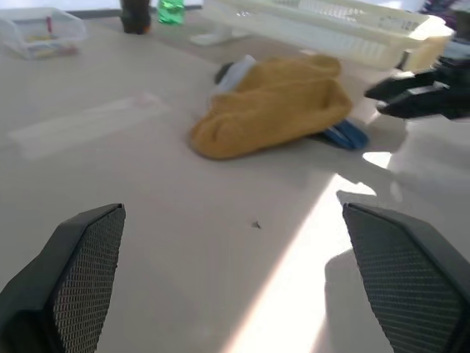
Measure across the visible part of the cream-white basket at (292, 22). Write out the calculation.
Actual size ≈ 39.2 cm
Endpoints: (202, 10), (446, 43)
Size in pixels = √((446 - 202)² + (43 - 10)²) = 246 px
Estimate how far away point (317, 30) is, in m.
0.47
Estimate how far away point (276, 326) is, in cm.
19.3
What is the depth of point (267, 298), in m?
0.21
